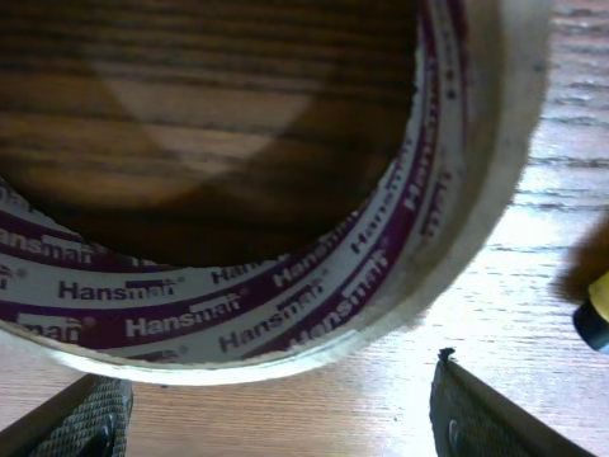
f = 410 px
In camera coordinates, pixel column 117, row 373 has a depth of 2.8 inches.
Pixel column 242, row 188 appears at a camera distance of 3.0 inches.
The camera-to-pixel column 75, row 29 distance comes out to 2.3 inches.
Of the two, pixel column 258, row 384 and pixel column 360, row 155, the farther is pixel column 258, row 384.
